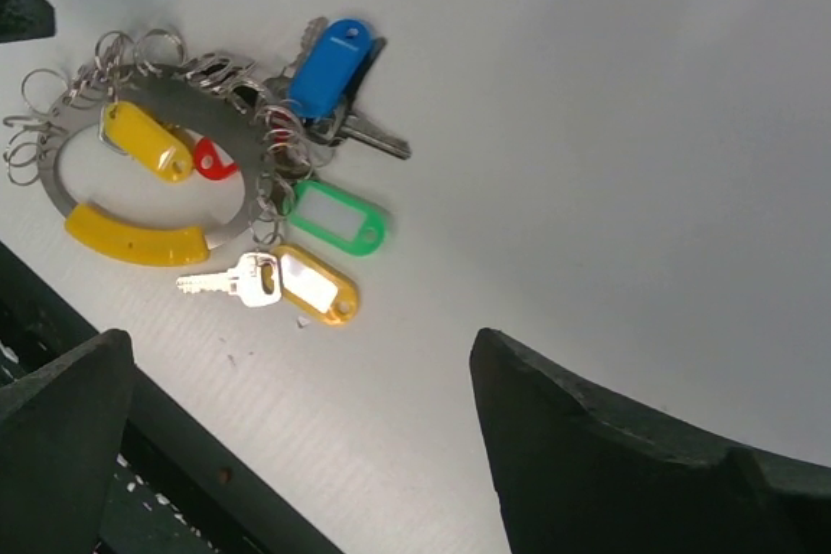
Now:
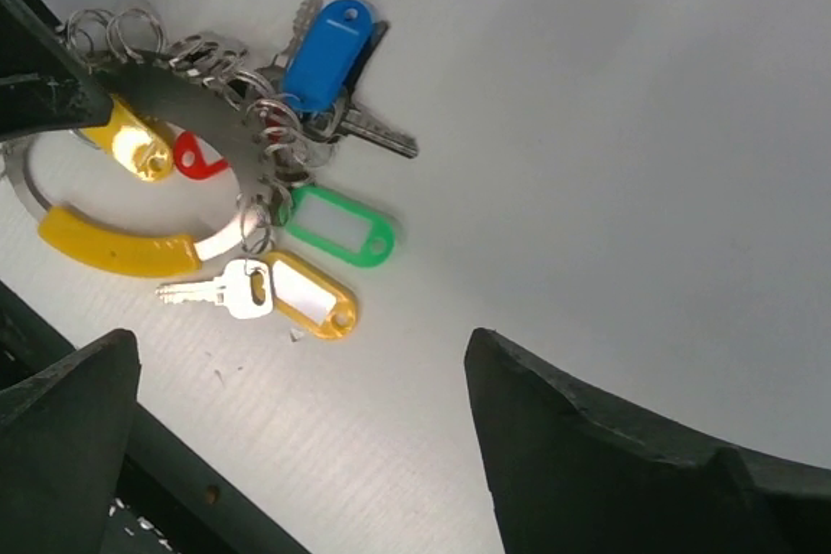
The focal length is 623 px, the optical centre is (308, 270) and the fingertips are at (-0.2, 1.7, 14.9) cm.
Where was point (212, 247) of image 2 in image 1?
[220, 237]
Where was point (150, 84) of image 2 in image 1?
[169, 95]
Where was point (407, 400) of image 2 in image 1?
[404, 382]
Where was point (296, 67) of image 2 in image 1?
[301, 78]
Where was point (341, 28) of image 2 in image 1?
[342, 44]
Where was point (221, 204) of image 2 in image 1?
[229, 198]
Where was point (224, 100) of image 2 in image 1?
[232, 106]
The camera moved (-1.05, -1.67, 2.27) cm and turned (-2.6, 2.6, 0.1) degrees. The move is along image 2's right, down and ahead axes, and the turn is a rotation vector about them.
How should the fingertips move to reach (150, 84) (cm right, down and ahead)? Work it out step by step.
Match in image 1: (169, 95)
Lens distortion: small
With the camera's turn undone = (169, 95) rotated by (2.6, -2.6, -0.1) degrees = (136, 62)
Shift in y = 62 - 84 = -22 px
Pixels from centre = 62 - 270 = -208 px
Depth = (focal length * move down - pixels from centre * move ahead) / shift = (623 * (-1.67) - (-208) * 2.27) / (-22) = (-1040.41 - (-472.16)) / (-22) = -568.25 / (-22) = 25.8 cm
Right of the camera = (x - centre x) * depth / focal length = (150 - 308) * 25.8 / 623 = -6.5 cm
Down from the camera = (y - centre y) * depth / focal length = (84 - 270) * 25.8 / 623 = -7.7 cm
From the fingertips = (right, down, depth) - fingertips = (-6.5, -7.7, 25.8) - (-0.2, 1.7, 14.9) = (-6.3, -9.4, 10.9) cm
Between the fingers? no
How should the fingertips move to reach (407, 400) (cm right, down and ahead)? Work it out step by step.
Match in image 1: (404, 382)
Lens distortion: small
With the camera's turn undone = (404, 382) rotated by (2.6, -2.6, -0.1) degrees = (375, 352)
Shift in y = 352 - 400 = -48 px
Pixels from centre = 352 - 270 = 82 px
Depth = (focal length * move down - pixels from centre * move ahead) / shift = (623 * (-1.67) - 82 * 2.27) / (-48) = (-1040.41 - 186.14) / (-48) = -1226.55 / (-48) = 25.6 cm
Right of the camera = (x - centre x) * depth / focal length = (407 - 308) * 25.6 / 623 = 4.1 cm
Down from the camera = (y - centre y) * depth / focal length = (400 - 270) * 25.6 / 623 = 5.3 cm
From the fingertips = (right, down, depth) - fingertips = (4.1, 5.3, 25.6) - (-0.2, 1.7, 14.9) = (4.3, 3.6, 10.7) cm
Between the fingers? no
